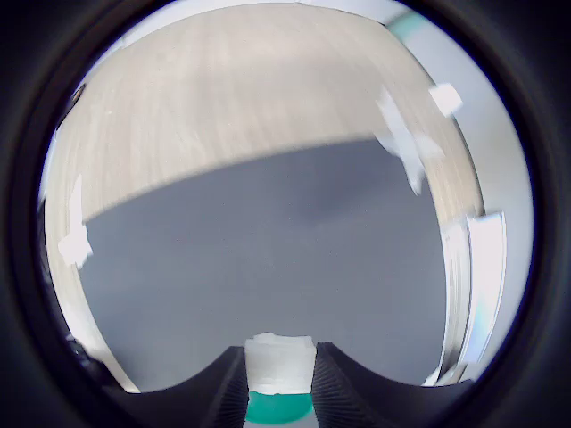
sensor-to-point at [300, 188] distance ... 0.196m
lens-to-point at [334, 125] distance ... 0.209m
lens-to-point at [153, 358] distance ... 0.155m
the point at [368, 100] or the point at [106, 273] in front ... the point at [106, 273]
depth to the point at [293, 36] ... 0.215m
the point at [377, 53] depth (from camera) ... 0.242m
